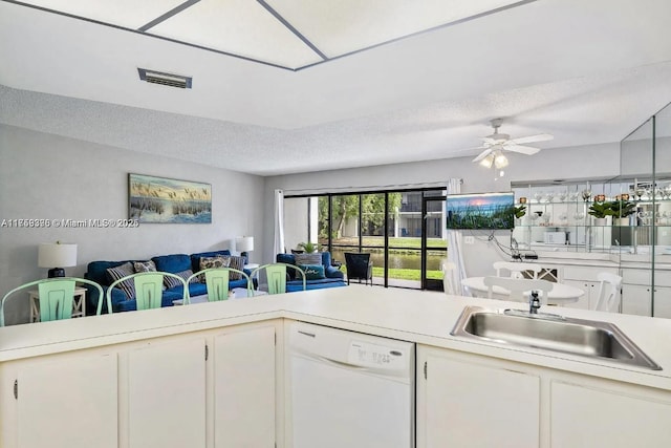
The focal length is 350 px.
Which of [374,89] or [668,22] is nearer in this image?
[668,22]

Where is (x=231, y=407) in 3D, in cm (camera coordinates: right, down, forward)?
(-50, 87, 166)

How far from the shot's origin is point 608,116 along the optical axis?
11.5 ft

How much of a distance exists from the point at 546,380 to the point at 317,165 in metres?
5.47

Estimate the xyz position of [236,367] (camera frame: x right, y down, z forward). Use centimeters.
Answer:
(-48, 69, 167)

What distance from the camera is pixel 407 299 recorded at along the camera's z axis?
2.11 m

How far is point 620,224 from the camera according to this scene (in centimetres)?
350

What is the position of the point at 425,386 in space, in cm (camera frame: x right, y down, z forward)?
(37, 67, 142)

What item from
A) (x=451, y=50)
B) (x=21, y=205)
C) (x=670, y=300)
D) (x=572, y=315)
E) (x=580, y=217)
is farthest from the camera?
(x=580, y=217)

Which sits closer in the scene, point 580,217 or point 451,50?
point 451,50

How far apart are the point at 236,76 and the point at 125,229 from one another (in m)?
4.26

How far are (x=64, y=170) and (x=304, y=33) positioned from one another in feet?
14.7

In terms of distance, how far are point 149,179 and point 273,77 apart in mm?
4390

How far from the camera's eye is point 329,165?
635 centimetres

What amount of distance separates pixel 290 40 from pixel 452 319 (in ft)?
4.71

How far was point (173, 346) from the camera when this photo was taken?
1522 mm

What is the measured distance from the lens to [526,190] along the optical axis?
5.28 metres

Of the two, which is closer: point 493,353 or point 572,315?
point 493,353

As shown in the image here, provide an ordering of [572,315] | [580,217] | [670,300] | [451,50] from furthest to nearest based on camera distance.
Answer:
[580,217]
[670,300]
[572,315]
[451,50]

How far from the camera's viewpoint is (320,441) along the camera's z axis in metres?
1.64

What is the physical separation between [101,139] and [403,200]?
489 cm

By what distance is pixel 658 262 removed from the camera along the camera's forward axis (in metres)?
2.49

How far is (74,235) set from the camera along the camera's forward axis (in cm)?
449
